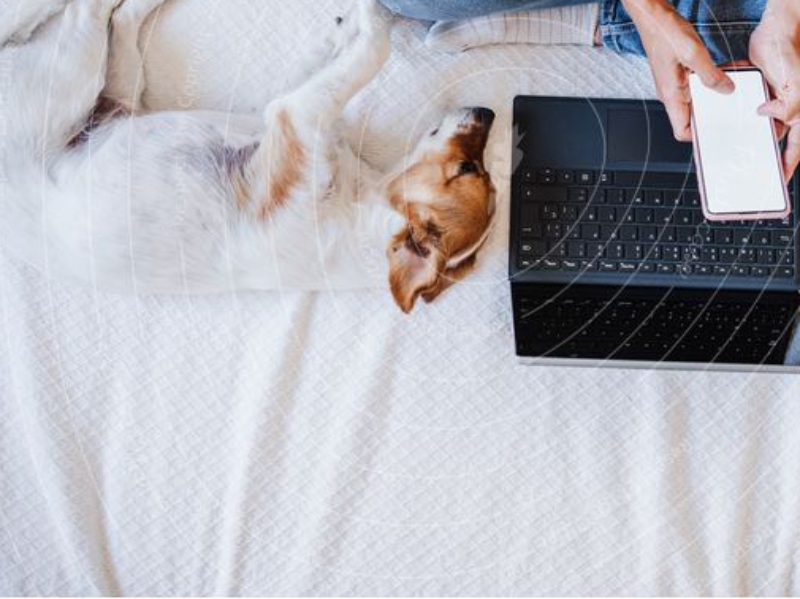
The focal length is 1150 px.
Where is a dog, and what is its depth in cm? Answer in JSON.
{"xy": [205, 167], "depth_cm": 110.1}
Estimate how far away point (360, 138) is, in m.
1.162
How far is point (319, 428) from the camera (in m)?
1.134
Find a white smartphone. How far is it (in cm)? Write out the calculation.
Pixel: (737, 151)
Edges: (724, 70), (748, 219)
Span in pixels = sqrt((748 - 724)^2 + (219 - 70)^2) = 151 px
True span: about 14.0 cm
Depth = focal length * true span / span in pixels = 1150 * 14.0 / 151 = 106.6 cm
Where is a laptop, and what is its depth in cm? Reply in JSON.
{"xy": [645, 254], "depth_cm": 112.6}
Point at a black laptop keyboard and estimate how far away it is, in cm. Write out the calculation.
Pixel: (640, 228)
Edges: (517, 209), (796, 251)
Span in pixels = sqrt((796 - 517)^2 + (251 - 209)^2) = 282 px
True span: about 27.7 cm
Depth = focal length * true span / span in pixels = 1150 * 27.7 / 282 = 113.0 cm
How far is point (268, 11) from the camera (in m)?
1.180
